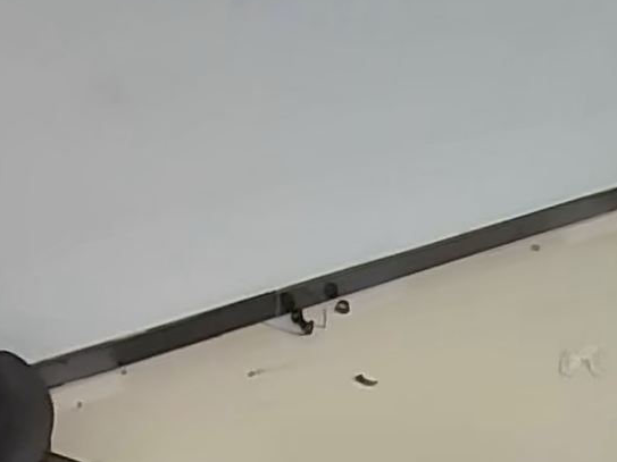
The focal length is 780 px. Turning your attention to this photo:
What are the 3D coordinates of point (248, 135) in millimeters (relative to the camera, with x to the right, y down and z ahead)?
(-57, -89, 760)

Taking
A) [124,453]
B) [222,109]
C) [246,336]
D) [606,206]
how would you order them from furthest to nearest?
[606,206] → [246,336] → [124,453] → [222,109]

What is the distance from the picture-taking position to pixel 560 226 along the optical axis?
47.21 inches

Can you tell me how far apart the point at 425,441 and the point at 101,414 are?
39.0 cm

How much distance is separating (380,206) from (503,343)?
0.246m

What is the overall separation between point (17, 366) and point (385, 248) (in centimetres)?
49.5

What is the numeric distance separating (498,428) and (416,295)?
0.229 metres

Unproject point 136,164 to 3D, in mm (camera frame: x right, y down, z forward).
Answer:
(-159, -60, 737)

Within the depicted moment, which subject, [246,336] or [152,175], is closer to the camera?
[152,175]

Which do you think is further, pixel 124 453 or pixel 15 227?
pixel 124 453

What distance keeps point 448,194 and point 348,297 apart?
19.4 centimetres

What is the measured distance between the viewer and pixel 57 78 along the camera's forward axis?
0.580 meters

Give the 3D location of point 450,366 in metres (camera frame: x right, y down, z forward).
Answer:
(0.182, 0.174, 0.995)

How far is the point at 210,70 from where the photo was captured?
627 mm

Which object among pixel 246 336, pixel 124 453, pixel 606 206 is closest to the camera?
pixel 124 453

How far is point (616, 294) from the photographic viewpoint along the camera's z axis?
1.093 meters

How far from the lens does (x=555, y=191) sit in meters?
1.168

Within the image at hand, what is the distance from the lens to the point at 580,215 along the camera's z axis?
120.9 cm

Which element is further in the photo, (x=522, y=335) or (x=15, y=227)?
(x=522, y=335)

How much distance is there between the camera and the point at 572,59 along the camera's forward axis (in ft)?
3.445

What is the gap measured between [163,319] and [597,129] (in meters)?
0.672

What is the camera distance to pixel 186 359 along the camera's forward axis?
3.227 ft

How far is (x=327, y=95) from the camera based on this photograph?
30.84 inches
